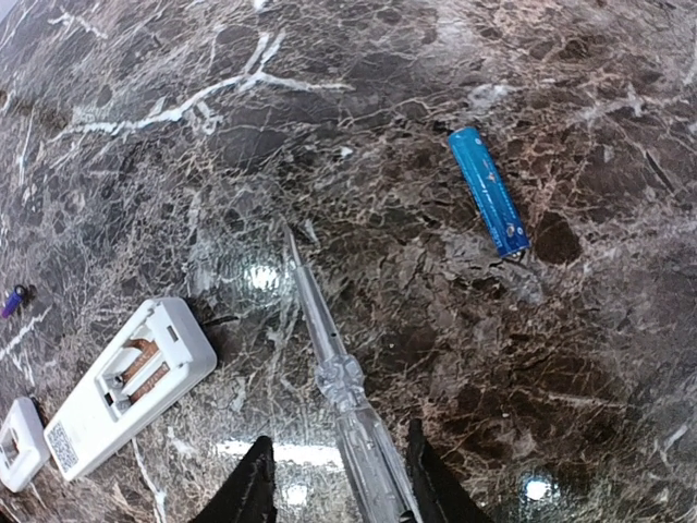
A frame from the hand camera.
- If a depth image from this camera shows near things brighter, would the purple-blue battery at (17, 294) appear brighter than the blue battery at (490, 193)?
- No.
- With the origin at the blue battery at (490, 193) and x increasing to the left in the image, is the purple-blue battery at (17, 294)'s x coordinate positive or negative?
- Positive.
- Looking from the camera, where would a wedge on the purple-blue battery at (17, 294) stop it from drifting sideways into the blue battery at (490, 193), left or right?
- Right.
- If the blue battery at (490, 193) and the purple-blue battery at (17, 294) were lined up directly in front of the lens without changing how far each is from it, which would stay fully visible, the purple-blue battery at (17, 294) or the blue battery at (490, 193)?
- The blue battery.
